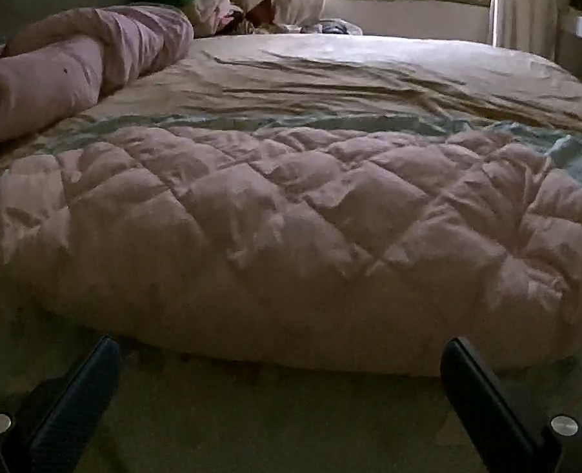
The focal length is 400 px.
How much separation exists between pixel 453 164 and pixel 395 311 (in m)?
0.159

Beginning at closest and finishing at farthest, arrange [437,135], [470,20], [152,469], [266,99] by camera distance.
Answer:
[152,469], [437,135], [266,99], [470,20]

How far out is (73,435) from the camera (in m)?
0.073

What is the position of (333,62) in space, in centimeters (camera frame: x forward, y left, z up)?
(110.4, -13.1, 52.2)

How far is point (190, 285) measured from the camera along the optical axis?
0.782ft

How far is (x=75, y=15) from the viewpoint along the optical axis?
2.930 feet

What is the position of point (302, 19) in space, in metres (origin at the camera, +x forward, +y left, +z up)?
(2.463, -0.090, 1.512)

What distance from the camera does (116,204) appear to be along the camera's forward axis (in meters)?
0.274

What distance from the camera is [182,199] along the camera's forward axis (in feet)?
0.890

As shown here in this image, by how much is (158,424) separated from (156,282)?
0.309 feet

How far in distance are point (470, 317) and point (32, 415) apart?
0.729 feet

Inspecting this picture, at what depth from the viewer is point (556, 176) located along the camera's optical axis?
300 millimetres

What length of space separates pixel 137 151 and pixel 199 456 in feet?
0.912

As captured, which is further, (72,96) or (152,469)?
(72,96)

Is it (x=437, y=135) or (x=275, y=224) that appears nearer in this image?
(x=275, y=224)

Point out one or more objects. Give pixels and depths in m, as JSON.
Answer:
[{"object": "tan sheet", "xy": [381, 79], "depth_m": 0.893}]

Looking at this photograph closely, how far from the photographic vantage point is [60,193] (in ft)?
1.046

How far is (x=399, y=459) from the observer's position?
7.82 inches
